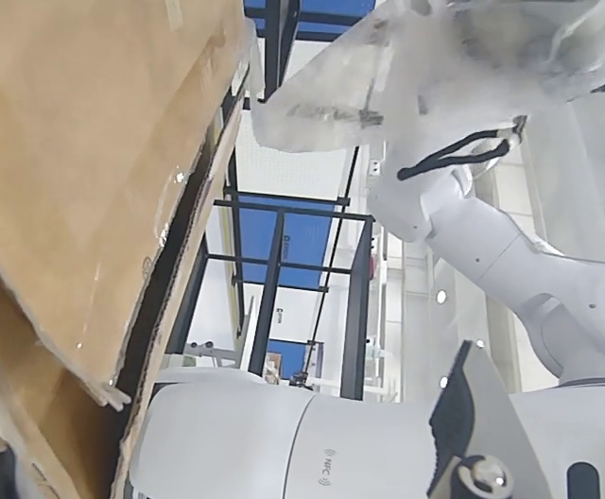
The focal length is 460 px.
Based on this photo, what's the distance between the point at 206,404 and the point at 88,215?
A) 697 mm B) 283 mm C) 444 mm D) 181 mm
C
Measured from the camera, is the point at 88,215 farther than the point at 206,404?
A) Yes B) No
B
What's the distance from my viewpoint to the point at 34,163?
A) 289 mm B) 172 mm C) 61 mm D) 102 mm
D
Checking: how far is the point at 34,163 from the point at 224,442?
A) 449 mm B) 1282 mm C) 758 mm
A
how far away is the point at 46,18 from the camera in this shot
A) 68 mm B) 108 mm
B
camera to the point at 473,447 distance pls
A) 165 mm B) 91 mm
B
